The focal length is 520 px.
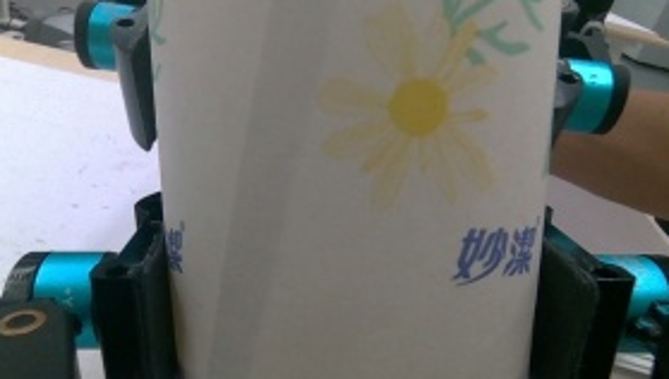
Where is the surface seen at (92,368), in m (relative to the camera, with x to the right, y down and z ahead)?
(-0.111, 0.081, 0.224)

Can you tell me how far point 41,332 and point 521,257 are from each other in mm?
57

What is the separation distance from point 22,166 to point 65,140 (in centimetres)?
5.3

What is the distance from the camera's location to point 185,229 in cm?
6.2

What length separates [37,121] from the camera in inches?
16.11

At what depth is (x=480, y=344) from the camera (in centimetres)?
6.1

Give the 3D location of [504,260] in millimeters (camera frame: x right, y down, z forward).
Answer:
(19, 8, 61)

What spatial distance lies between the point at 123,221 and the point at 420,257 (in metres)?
0.306

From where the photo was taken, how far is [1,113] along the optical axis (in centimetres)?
40.4

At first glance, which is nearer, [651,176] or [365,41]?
[365,41]

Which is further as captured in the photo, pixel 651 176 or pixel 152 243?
pixel 651 176

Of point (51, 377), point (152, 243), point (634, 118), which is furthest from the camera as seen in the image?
point (634, 118)

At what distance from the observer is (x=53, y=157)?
1.212ft

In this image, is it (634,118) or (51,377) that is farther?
(634,118)

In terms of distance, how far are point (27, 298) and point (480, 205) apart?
0.197ft

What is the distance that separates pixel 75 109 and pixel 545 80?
46.3 cm

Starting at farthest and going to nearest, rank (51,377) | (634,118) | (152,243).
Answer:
(634,118), (152,243), (51,377)

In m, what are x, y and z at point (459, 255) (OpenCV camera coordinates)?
(0.013, 0.007, 0.058)

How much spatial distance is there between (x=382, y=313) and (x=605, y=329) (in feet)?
0.098

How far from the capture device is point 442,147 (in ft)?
0.182

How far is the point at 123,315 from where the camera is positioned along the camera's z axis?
0.207 feet

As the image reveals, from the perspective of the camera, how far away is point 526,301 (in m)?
0.066

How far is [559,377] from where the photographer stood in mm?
67
